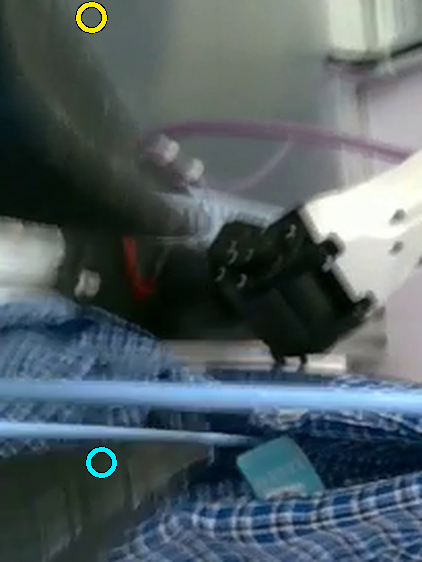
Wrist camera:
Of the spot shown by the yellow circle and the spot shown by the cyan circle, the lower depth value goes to the spot shown by the cyan circle.
